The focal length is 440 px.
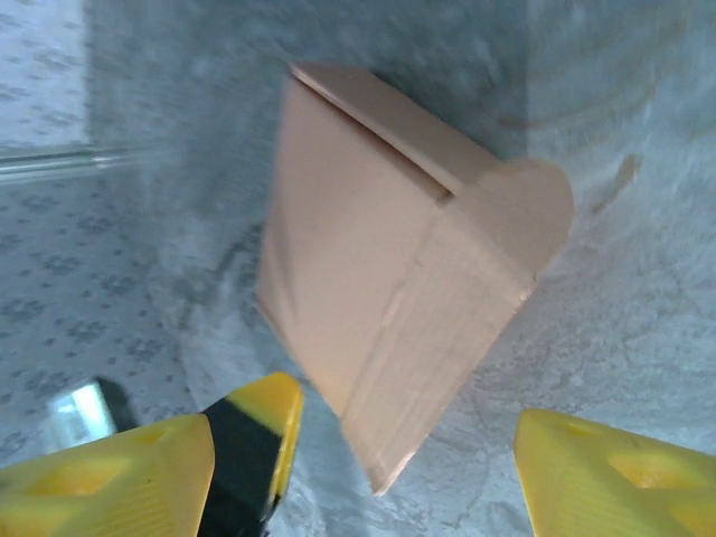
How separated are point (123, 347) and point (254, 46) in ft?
1.827

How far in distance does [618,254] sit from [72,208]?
817 mm

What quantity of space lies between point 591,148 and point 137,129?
518 millimetres

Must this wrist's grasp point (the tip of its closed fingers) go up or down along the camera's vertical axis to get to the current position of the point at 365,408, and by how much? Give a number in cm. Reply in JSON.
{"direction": "down", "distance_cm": 2.9}

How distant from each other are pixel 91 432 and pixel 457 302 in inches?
7.90

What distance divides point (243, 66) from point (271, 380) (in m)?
0.213

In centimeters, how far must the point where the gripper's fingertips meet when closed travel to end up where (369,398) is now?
10.7

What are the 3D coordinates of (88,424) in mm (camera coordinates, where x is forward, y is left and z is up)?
(223, 139, -80)

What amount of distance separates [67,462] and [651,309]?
0.545ft

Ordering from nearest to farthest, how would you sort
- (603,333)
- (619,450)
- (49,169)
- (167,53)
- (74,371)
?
(619,450), (603,333), (167,53), (74,371), (49,169)

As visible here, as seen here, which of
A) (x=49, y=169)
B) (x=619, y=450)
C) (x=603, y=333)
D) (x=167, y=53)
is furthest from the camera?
(x=49, y=169)

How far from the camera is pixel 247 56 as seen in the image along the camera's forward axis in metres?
0.292

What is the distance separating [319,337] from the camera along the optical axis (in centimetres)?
22.5

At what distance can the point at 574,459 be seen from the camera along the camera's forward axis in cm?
7.0

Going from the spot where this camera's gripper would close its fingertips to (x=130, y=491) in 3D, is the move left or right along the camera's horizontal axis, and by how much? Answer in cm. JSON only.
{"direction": "left", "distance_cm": 3.5}

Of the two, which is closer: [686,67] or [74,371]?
[686,67]

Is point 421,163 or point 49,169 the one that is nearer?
point 421,163

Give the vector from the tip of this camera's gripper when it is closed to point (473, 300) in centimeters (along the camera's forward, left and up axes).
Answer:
(4.1, -3.4, 2.6)

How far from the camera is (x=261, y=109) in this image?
29.8 centimetres

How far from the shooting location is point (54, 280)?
66.7cm

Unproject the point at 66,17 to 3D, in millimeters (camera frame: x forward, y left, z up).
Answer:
(546, 369, 317)

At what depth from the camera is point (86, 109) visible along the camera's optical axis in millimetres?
684

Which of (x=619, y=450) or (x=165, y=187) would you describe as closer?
(x=619, y=450)

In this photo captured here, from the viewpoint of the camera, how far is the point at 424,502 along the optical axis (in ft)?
0.904

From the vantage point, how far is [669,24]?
0.123 m

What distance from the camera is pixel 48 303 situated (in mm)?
649

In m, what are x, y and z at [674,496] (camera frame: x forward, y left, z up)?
(0.059, -0.043, -0.031)
